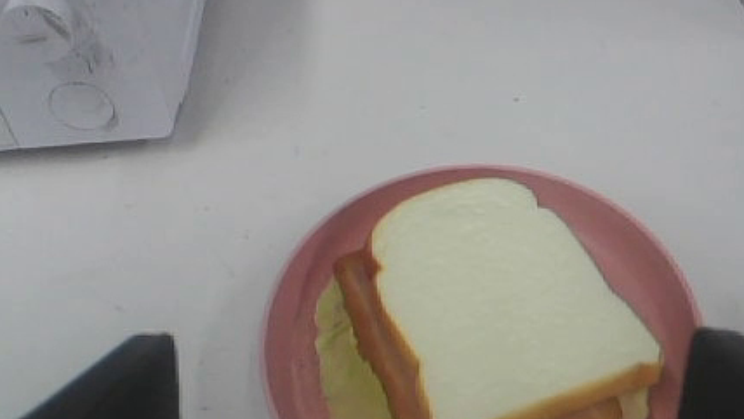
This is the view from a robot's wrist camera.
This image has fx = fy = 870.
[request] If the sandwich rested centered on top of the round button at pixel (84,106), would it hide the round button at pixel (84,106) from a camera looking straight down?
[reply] yes
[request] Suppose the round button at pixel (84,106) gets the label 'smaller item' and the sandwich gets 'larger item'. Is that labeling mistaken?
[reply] no
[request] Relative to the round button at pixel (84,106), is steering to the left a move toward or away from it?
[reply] toward
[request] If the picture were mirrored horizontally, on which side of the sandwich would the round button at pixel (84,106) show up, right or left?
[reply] right
